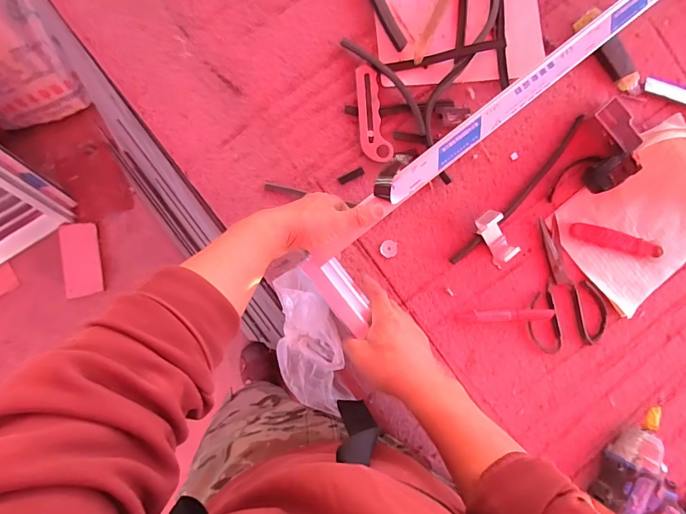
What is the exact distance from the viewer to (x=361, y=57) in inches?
21.24

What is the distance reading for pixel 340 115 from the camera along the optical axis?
1.794 feet

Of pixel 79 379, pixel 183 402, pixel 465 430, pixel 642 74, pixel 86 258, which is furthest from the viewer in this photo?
pixel 86 258

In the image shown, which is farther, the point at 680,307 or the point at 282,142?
the point at 680,307

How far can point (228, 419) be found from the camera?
0.640 metres

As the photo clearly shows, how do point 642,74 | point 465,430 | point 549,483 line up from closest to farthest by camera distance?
point 549,483
point 465,430
point 642,74

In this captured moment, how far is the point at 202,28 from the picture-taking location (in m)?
0.521

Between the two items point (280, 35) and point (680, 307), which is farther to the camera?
point (680, 307)

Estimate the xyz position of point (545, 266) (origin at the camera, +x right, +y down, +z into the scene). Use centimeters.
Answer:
(29.3, 1.3, 58.4)

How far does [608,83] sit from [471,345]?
43.5cm

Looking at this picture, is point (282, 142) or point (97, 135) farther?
point (97, 135)

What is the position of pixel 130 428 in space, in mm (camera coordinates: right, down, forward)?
(-123, 99, 233)

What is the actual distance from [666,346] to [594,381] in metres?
0.130

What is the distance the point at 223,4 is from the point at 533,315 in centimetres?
60.1

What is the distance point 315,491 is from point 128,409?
0.420 ft

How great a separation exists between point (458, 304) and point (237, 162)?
36.1 cm

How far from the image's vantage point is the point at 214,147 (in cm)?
52.8

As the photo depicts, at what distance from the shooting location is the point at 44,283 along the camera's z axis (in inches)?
47.92

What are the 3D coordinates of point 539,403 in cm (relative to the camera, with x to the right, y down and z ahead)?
(28.8, 21.5, 59.1)

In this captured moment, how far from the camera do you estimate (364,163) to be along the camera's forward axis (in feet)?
1.812

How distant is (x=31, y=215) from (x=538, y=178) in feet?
4.244

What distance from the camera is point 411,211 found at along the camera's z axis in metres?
0.563

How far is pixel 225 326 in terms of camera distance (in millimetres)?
310
